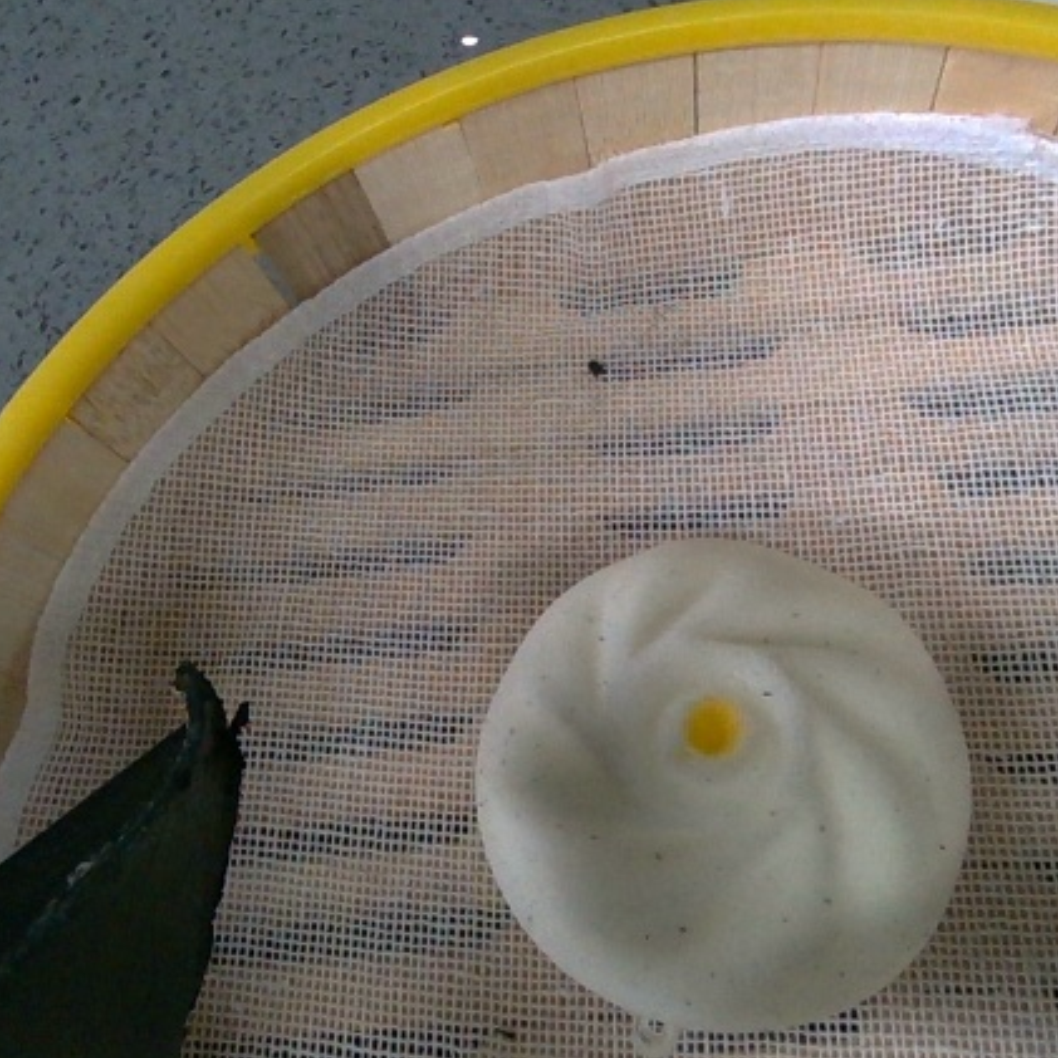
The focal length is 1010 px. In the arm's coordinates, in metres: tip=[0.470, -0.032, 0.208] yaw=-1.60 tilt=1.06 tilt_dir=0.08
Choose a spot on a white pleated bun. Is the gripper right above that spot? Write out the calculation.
White pleated bun: pixel (722, 787)
Where the gripper would land: (642, 758)
Offset right in the picture ≈ 0.008 m
Offset up in the picture ≈ -0.004 m
Picture right, in the arm's axes = (cos(yaw), sin(yaw)) = (cos(-1.60), sin(-1.60)) = (-0.029, -1.000)
Picture up, in the arm's axes = (-sin(yaw), cos(yaw)) = (1.000, -0.029)
Move = offset right × picture right + offset up × picture up = 0.008 × (-0.029, -1.000) + (-0.004) × (1.000, -0.029) = (-0.004, -0.008) m
Target = tip + move = (0.470, -0.032) + (-0.004, -0.008) = (0.466, -0.040) m
Length of the move = √((-0.004)² + (-0.008)²) = 0.009 m
Lined up (within 0.02 m)? 0.009 < 0.02, so yes
